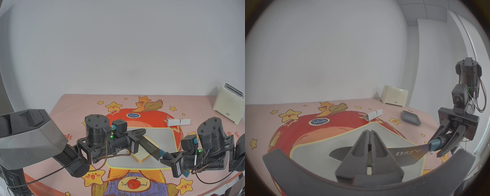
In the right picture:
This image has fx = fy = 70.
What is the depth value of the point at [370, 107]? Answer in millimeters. 409 mm
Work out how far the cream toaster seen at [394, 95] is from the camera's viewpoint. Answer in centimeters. 55.2 cm
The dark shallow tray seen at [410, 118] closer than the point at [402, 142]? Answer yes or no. no
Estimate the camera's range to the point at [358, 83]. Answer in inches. 19.4 in
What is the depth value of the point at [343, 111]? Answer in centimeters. 28.0 cm
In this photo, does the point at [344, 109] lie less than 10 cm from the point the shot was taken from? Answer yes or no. no
